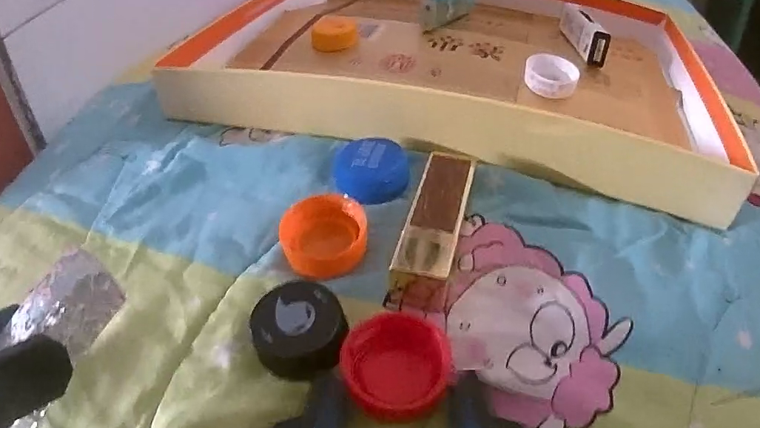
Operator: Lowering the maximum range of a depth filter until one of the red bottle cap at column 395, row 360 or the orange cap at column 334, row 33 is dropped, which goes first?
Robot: the orange cap
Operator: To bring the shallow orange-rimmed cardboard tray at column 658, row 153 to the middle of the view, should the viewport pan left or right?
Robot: right
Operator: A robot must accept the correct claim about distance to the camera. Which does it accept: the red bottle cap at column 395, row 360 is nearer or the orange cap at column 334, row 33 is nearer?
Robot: the red bottle cap is nearer
